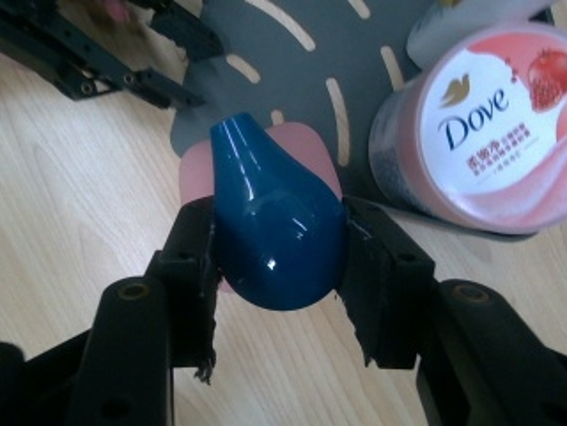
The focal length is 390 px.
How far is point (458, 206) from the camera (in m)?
0.178
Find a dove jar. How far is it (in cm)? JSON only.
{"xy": [493, 137], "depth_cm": 17.6}
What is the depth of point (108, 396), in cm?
4.9
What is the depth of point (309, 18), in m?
0.242
